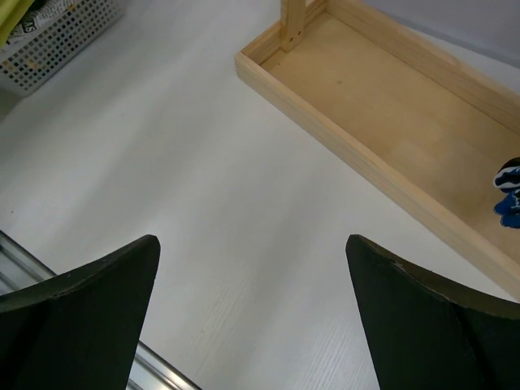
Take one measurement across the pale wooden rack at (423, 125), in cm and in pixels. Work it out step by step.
Actual size ≈ 24.4 cm
Edges: (373, 183), (467, 65)
Size in the image = sqrt((467 - 373)^2 + (183 - 65)^2) = 151 px
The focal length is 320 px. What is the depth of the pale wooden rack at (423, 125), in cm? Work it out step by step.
Distance = focal length * actual size / size in the image = 320 * 24.4 / 151 = 51.7 cm
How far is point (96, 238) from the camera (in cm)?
49.8
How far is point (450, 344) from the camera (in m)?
0.07
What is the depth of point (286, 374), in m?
0.42
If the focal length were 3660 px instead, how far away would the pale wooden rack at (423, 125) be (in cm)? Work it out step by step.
Distance = focal length * actual size / size in the image = 3660 * 24.4 / 151 = 591.4 cm
